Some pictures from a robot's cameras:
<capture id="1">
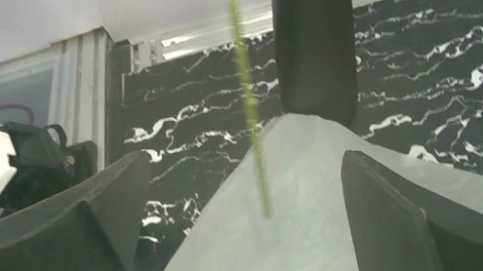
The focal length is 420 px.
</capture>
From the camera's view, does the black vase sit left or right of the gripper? right
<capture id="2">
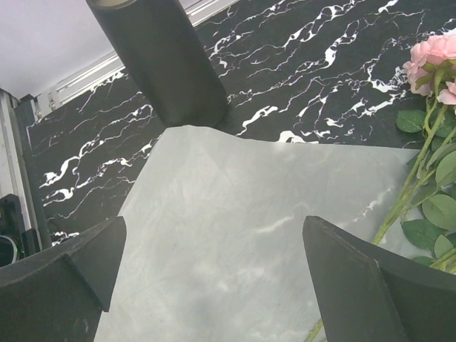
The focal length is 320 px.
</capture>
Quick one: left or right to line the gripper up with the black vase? left
